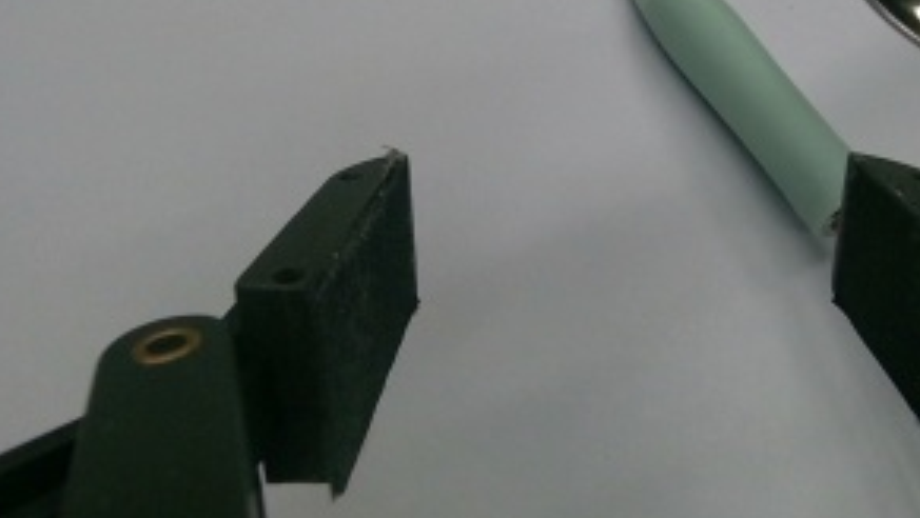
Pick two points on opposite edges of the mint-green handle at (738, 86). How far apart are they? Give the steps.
Physical size ≈ 2.4 cm
Opposite edges: (709, 110), (773, 58)
Size in the image = √((773 − 709)² + (110 − 58)²) = 82 px
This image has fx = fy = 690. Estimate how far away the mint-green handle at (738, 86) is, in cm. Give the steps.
Distance from the camera = focal length × physical size ÷ size in the image = 690 × 2.4 ÷ 82 = 20.2 cm
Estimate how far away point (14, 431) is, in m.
0.151
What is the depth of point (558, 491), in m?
0.154
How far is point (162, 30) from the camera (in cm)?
22.2
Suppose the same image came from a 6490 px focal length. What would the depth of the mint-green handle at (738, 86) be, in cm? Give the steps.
Distance from the camera = focal length × physical size ÷ size in the image = 6490 × 2.4 ÷ 82 = 190.0 cm
